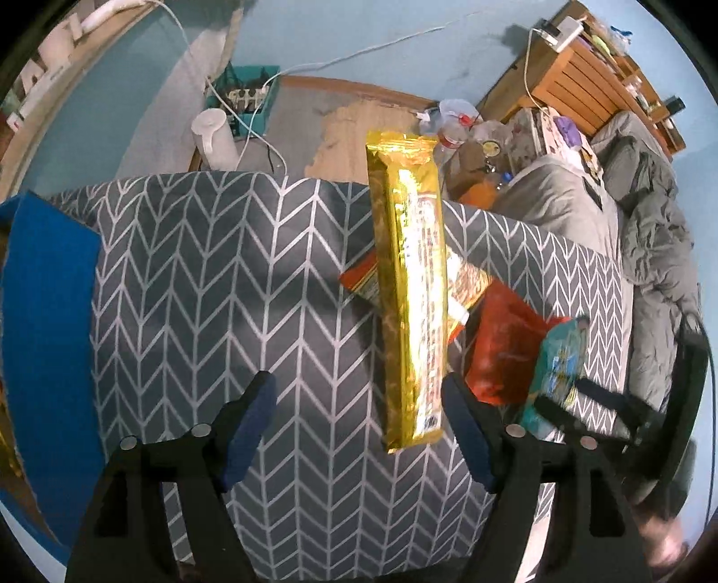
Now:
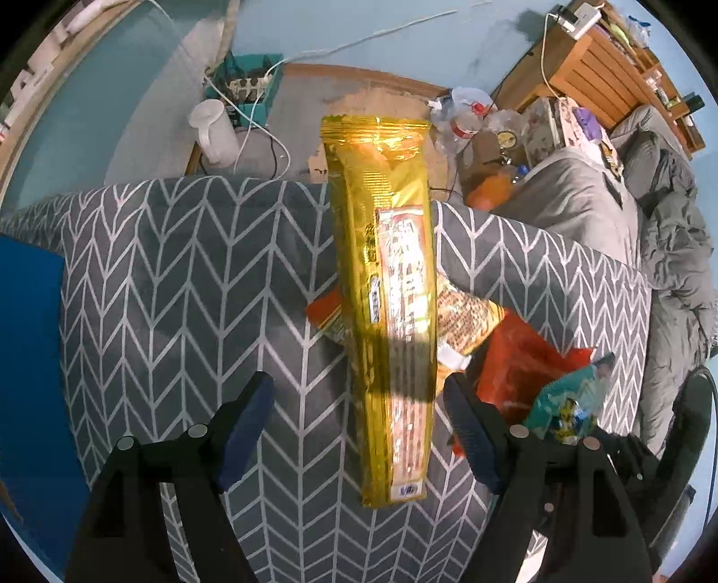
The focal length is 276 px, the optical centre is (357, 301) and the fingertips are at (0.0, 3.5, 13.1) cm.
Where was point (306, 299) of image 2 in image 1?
[339, 270]
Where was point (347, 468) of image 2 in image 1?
[373, 416]
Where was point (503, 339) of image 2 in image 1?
[494, 299]
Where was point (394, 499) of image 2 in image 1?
[417, 435]
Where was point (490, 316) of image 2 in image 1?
[481, 278]
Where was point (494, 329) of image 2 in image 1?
[485, 289]
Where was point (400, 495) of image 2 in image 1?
[422, 430]
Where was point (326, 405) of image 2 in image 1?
[356, 356]
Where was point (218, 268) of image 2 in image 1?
[265, 244]
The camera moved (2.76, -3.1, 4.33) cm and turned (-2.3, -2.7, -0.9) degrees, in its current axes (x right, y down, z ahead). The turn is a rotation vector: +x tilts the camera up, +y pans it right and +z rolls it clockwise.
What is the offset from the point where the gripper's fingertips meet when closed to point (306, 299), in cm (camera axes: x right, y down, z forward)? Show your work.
Same point in image 1: (339, 270)
Lens distortion: small
Corrected for the turn = (339, 270) rotated by (2.3, 2.7, 0.9) degrees = (353, 259)
Parallax in x = 353 - 306 = 47 px
Pixels from centre = 353 - 357 = -4 px
Depth = (focal length · move right - pixels from centre · move ahead) / parallax = (276 · 2.76 - (-4) · 4.33) / 47 = (761.76 - (-17.32)) / 47 = 779.08 / 47 = 16.6 cm
Right of the camera = (x - centre x) · depth / focal length = (306 - 357) · 16.6 / 276 = -3.1 cm
Down from the camera = (y - centre y) · depth / focal length = (299 - 301) · 16.6 / 276 = -0.1 cm
From the fingertips = (right, down, depth) - fingertips = (-3.1, -0.1, 16.6) - (0.0, 3.5, 13.1) = (-3.1, -3.6, 3.5) cm
Would the fingertips close on that exact spot? no
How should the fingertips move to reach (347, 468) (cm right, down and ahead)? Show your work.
Same point in image 1: (373, 416)
Lens distortion: too large to triangulate
Depth by eye ≈ 16.0 cm
Right of the camera ≈ -0.7 cm
Down from the camera ≈ 11.2 cm
From the fingertips = (right, down, depth) - fingertips = (-0.7, 11.2, 16.0) - (0.0, 3.5, 13.1) = (-0.7, 7.7, 2.9) cm
Would the fingertips close on that exact spot? no
